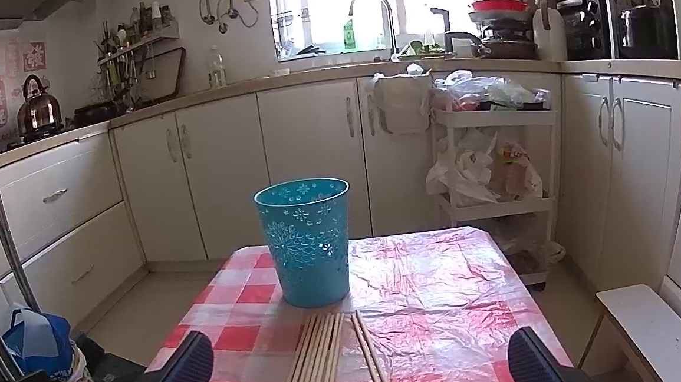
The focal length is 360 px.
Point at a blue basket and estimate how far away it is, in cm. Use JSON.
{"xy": [304, 215], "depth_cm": 44.4}
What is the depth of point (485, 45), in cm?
112.8
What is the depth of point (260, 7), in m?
1.557
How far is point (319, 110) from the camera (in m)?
1.239
